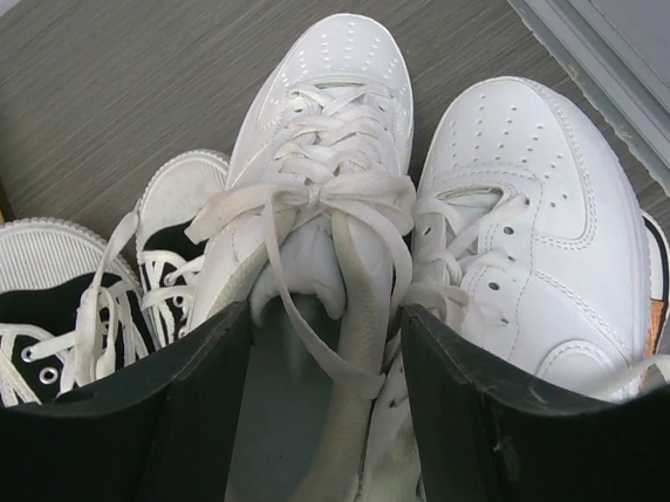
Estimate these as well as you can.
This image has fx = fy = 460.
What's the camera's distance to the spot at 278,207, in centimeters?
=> about 15 cm
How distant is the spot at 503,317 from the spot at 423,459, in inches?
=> about 2 in
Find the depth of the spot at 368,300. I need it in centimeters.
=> about 15 cm
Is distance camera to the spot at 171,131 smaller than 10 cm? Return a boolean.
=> false
